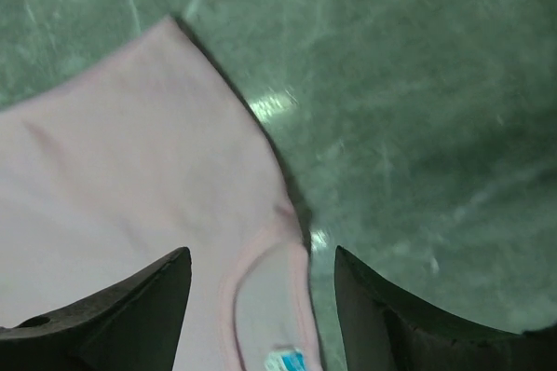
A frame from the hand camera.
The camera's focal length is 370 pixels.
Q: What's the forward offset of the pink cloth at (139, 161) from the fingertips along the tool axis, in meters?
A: 0.093 m
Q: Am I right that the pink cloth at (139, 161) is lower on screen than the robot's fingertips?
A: no
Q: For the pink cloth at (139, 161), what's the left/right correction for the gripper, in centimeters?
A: left 8.2 cm
